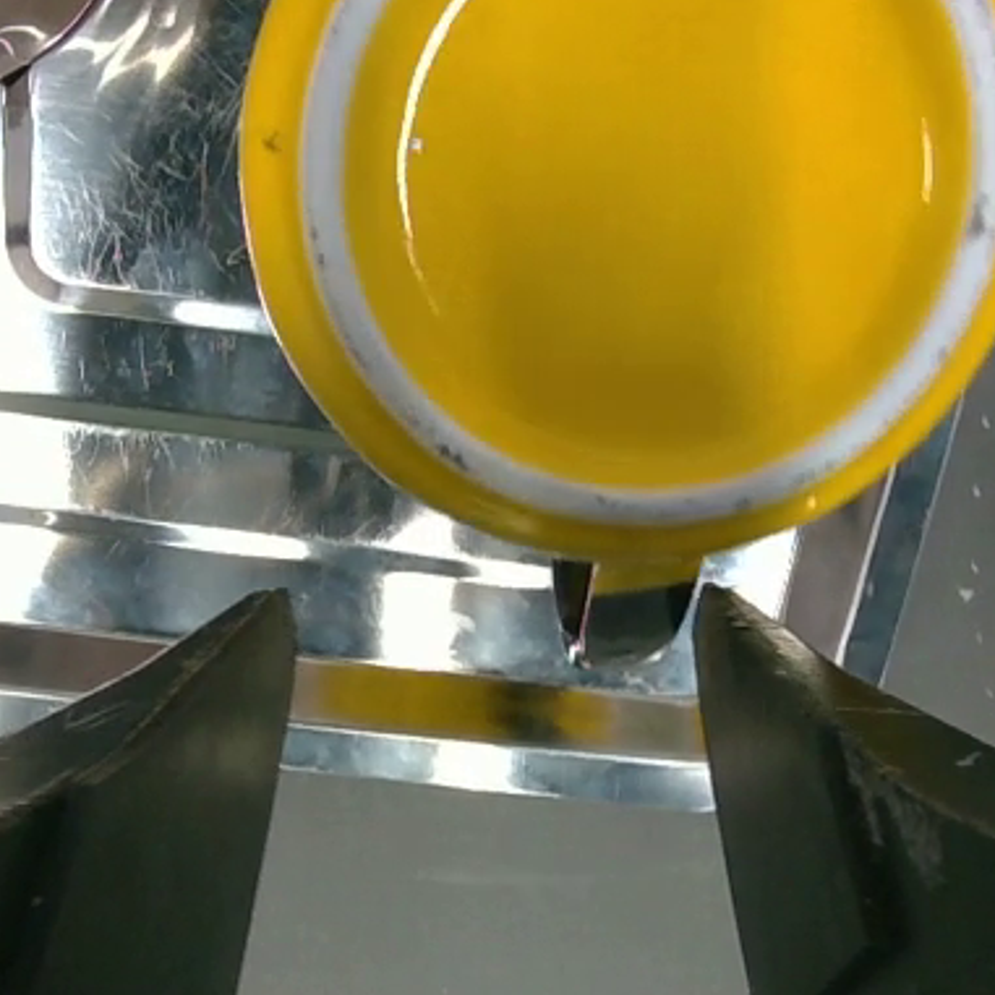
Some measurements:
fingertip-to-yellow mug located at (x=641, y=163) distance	0.073m
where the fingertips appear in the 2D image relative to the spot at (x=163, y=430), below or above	below
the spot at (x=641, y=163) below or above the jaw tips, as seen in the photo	above
